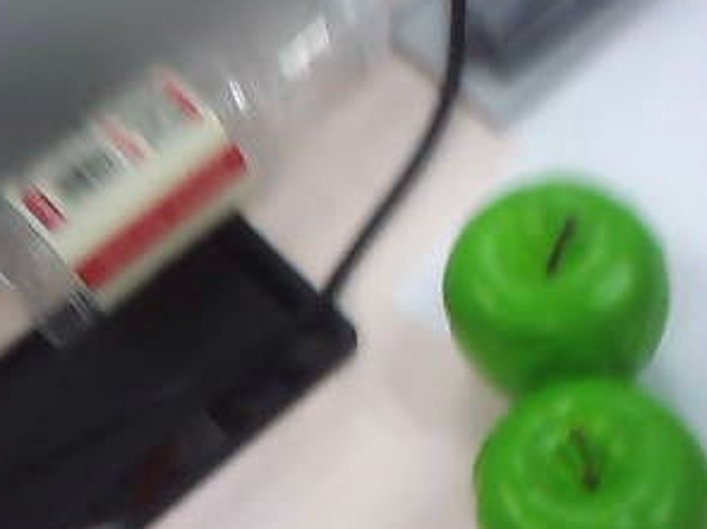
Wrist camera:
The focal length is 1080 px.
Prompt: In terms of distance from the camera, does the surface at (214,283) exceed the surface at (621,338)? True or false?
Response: true

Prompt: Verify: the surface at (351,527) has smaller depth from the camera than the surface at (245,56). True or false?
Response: true

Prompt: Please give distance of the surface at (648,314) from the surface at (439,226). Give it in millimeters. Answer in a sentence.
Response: The Euclidean distance from the surface at (648,314) to the surface at (439,226) measures 127 mm.

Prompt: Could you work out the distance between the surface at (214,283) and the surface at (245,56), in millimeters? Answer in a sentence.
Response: The surface at (214,283) and the surface at (245,56) sit about 99 mm from each other.

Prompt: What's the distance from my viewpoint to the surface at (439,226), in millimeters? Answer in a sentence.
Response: The distance between the lens and the surface at (439,226) is 467 mm.

